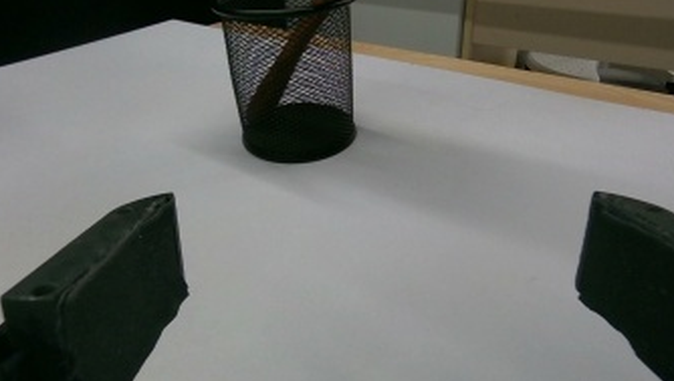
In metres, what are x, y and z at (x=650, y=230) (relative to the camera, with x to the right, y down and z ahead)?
(0.055, 0.007, 0.076)

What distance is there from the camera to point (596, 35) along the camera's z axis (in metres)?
1.225

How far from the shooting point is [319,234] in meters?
0.230

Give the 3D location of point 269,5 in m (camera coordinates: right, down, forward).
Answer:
(-0.046, -0.127, 0.298)

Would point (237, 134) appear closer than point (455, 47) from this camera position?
Yes

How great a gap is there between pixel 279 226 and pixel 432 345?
0.103m

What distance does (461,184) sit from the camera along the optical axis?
260 millimetres

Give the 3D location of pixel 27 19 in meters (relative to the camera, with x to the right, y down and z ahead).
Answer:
(-0.846, -0.469, 1.186)

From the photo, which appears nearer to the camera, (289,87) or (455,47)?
(289,87)

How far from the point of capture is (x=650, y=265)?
7.6cm

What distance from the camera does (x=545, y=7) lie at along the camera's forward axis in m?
1.263

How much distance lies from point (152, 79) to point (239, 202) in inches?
10.01

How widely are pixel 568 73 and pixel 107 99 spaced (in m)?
1.822

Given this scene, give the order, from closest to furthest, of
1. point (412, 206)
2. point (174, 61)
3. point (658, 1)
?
point (412, 206)
point (174, 61)
point (658, 1)

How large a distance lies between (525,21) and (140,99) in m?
1.262

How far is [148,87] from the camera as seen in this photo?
1.391 feet

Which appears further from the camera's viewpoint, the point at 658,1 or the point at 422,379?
the point at 658,1

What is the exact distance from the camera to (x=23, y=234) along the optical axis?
0.243m

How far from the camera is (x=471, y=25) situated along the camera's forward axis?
4.612 feet

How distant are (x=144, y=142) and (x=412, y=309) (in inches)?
9.53

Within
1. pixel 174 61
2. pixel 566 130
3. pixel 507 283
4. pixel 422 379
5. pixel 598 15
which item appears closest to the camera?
pixel 422 379

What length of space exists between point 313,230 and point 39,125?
280mm

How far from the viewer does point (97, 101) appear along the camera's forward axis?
1.317 ft
